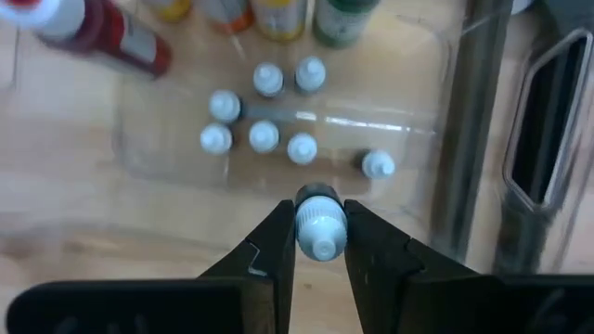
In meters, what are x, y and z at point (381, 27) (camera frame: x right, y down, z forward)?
(0.062, -0.099, 0.213)

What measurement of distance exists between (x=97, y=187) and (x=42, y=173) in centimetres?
4.1

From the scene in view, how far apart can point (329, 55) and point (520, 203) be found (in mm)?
179

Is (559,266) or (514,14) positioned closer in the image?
(514,14)

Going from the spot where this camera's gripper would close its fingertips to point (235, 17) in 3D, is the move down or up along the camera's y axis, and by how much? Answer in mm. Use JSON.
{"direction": "up", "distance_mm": 107}

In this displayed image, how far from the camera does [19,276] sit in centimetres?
22.4

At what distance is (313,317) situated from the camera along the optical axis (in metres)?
0.231

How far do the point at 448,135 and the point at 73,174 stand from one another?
10.76 inches

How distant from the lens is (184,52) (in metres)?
0.212

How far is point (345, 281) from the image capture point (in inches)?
9.01

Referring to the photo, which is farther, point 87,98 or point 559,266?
point 559,266

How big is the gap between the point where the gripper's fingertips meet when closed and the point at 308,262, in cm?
12.9

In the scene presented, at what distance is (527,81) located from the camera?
8.63 inches

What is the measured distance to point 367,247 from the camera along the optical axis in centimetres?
8.2

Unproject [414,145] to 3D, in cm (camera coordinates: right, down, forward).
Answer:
(8.8, -1.6, 22.1)

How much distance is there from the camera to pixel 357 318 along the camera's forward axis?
0.231 metres

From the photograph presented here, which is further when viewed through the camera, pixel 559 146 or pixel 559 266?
pixel 559 266

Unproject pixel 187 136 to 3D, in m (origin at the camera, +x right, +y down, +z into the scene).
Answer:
(-0.077, -0.022, 0.217)

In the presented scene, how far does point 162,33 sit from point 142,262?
0.548 ft

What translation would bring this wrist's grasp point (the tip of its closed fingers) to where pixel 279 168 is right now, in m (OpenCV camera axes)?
(-0.022, -0.017, 0.111)

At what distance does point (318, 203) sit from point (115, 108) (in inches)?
7.36

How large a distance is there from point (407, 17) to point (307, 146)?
0.414ft

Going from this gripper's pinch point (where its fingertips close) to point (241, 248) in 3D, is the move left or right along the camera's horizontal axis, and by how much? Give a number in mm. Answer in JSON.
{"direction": "left", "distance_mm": 23}

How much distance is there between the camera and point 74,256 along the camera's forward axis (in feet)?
0.732

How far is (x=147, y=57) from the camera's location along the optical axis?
0.581ft
